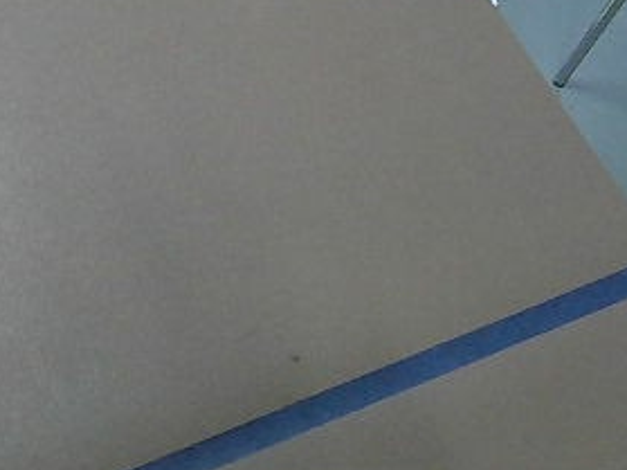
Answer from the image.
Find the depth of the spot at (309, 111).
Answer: I'd estimate 0.412 metres.
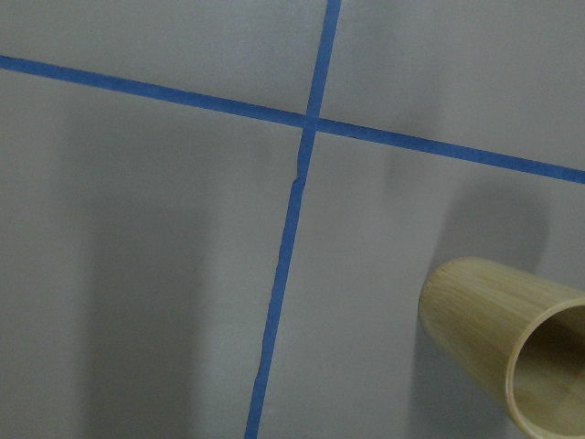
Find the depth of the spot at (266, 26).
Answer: I'd estimate 0.316 metres.
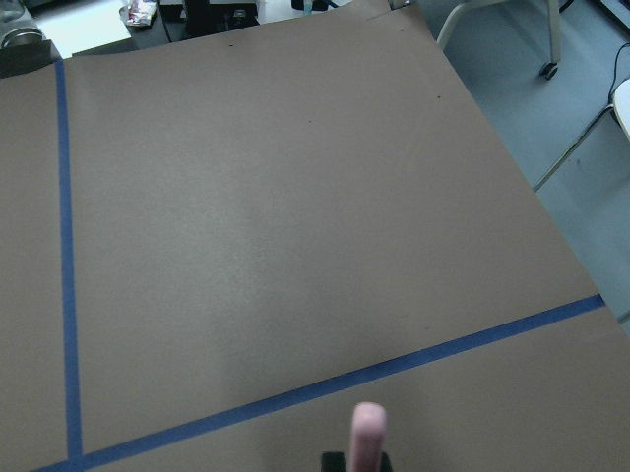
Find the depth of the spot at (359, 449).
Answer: I'd estimate 0.146 metres.
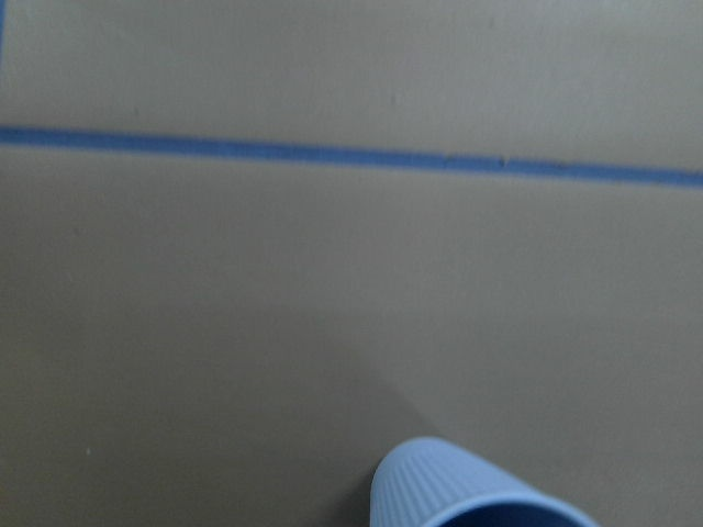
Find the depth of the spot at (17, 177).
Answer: I'd estimate 0.255 metres.
